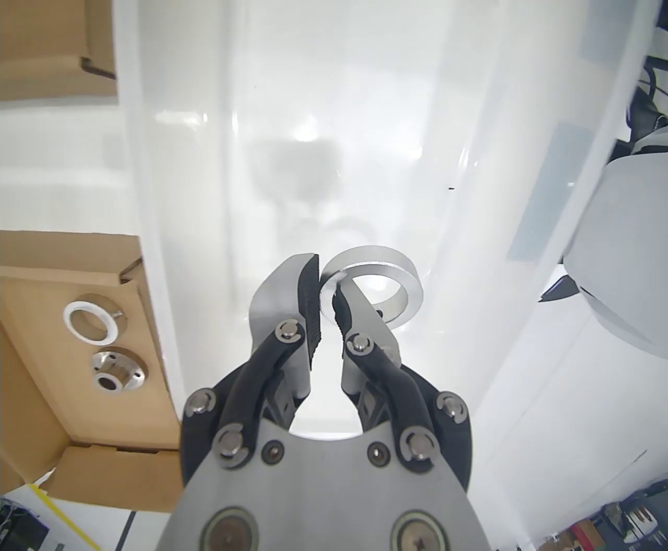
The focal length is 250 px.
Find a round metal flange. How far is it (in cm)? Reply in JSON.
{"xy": [119, 370], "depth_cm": 23.9}
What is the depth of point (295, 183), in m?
0.187
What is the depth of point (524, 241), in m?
0.219
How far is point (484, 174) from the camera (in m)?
0.192
